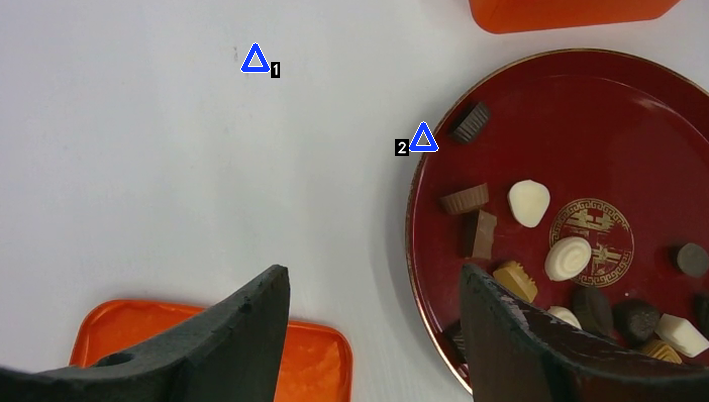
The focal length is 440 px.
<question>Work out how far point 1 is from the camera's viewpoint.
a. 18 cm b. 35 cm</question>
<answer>b</answer>
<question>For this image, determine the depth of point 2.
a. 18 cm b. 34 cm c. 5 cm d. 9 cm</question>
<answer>b</answer>
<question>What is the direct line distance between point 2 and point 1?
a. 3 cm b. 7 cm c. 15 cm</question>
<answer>c</answer>
